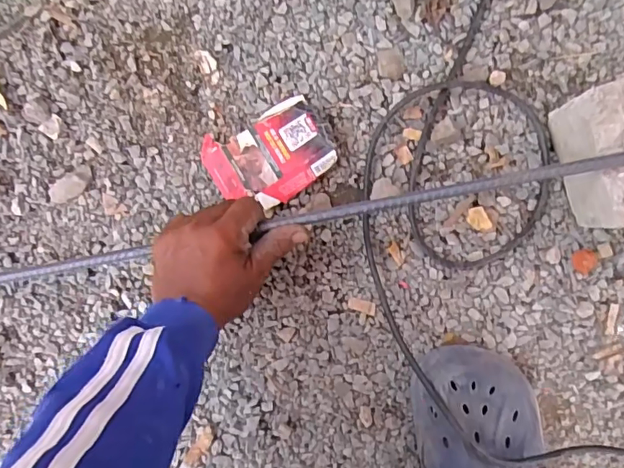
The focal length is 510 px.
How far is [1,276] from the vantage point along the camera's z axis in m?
0.505

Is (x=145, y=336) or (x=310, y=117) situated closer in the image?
(x=145, y=336)

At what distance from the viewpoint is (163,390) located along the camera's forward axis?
32.2 cm

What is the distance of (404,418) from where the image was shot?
0.482 meters

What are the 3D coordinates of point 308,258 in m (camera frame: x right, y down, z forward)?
(-0.003, 0.023, 0.484)

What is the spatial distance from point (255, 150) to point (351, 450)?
0.298 m

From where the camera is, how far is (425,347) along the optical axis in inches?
18.80

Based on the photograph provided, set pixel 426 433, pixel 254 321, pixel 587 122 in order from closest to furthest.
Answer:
pixel 587 122 < pixel 426 433 < pixel 254 321

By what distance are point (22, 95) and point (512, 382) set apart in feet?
1.700

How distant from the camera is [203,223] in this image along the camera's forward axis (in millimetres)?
407

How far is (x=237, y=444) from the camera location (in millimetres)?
486

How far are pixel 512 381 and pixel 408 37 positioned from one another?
0.316 metres

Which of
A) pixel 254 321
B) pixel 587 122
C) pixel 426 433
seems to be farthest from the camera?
pixel 254 321

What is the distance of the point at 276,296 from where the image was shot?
1.557 ft

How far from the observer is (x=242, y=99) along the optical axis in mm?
485

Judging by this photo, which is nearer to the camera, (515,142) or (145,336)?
(145,336)

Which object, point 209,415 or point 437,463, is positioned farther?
point 209,415

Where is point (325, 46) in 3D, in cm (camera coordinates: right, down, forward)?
(1.3, -17.1, 47.4)

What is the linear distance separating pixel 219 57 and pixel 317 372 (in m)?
0.308

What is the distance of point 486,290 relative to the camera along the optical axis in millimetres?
470

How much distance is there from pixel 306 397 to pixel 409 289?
0.464 feet

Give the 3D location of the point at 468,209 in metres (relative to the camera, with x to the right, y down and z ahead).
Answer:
(0.143, -0.022, 0.468)

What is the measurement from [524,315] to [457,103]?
205mm
